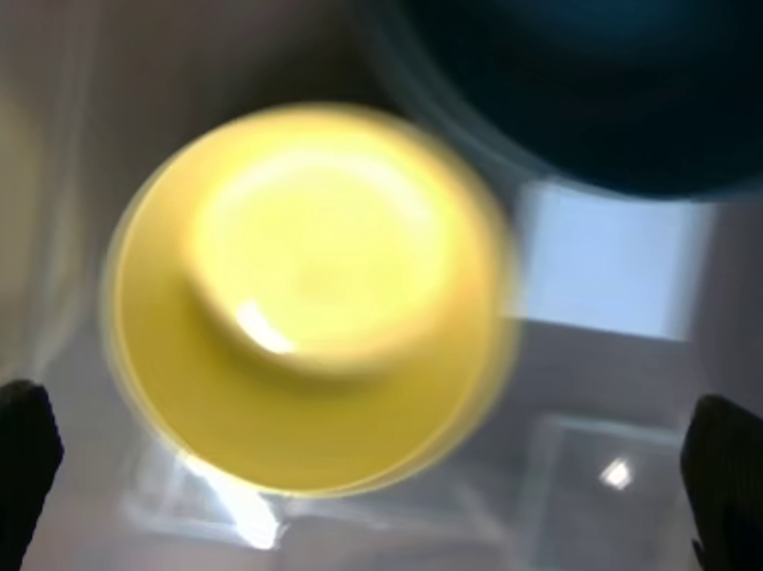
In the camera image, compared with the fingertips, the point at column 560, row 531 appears lower.
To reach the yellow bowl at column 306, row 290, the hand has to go left.
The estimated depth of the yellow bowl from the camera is 243 millimetres.
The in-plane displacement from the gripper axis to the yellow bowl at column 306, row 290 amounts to 21 millimetres left and 59 millimetres down.
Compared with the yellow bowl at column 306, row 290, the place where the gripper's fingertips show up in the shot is lower.
